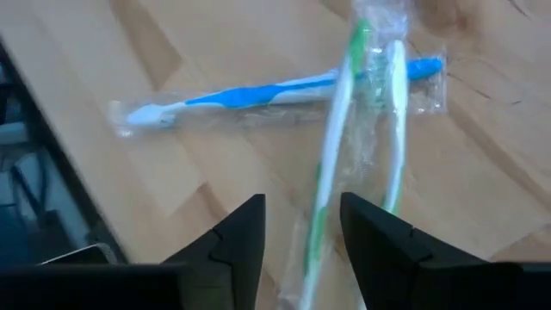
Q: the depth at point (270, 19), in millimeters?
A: 158 mm from the camera.
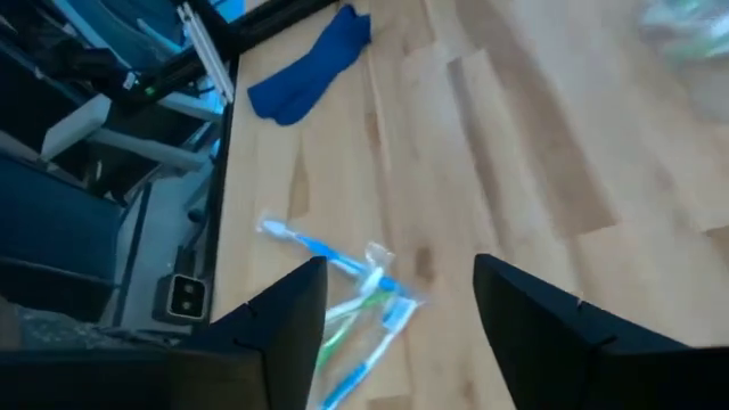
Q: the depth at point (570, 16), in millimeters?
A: 367 mm from the camera.
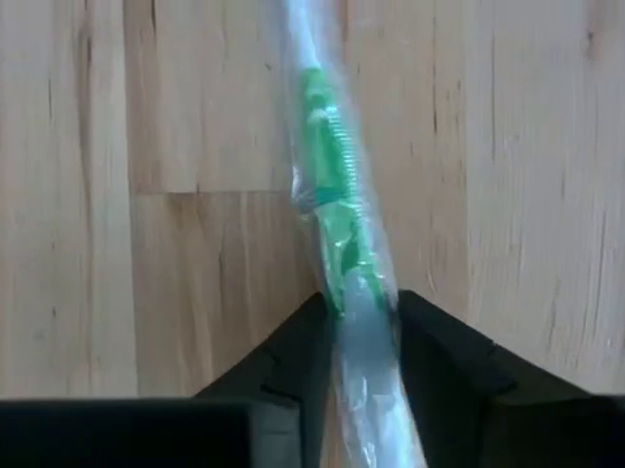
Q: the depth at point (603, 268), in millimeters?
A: 94 mm from the camera.
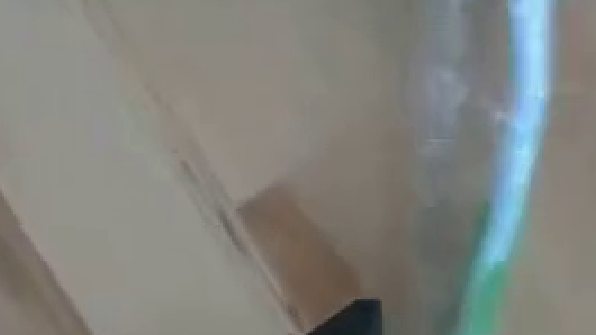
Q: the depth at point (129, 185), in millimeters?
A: 158 mm from the camera.
